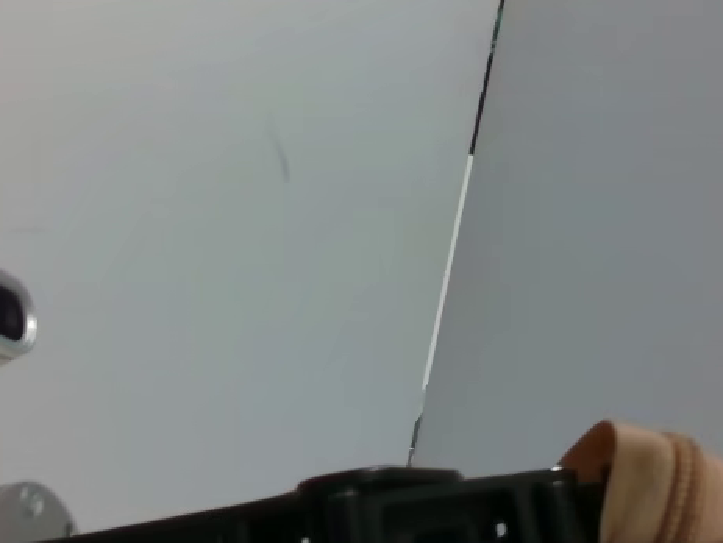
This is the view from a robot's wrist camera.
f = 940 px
Query: Point <80, 128> vs point <717, 350>, which is nearer the lens?
Result: point <717, 350>
Query: Please give distance of point <478, 353> from point <80, 128>. A rough figure will do.
Result: 34 cm
Query: Find the distance between point <427, 61> and the camera. A rough figure will do.
Result: 77 cm
Query: Please determine how far apart point <427, 61> and point <372, 361> are. A rough figure will do.
Result: 25 cm
Query: What's the camera's distance to point <233, 397>? A rough figure will do.
Result: 70 cm
